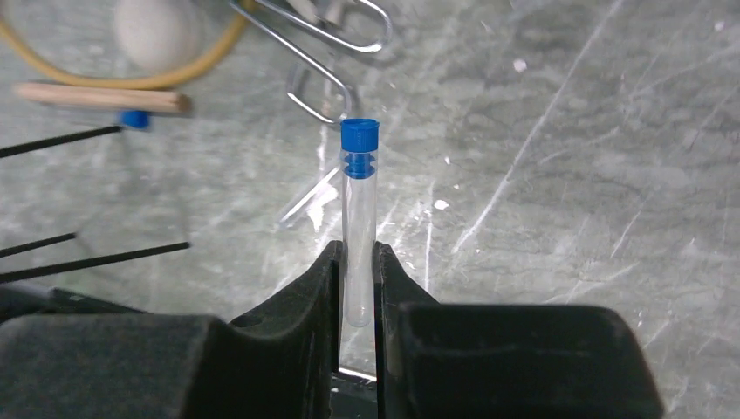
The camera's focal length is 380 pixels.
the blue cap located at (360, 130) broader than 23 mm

no

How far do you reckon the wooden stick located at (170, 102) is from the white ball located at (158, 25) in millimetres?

It's about 52 mm.

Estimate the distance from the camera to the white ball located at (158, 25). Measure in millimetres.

It's 260 mm away.

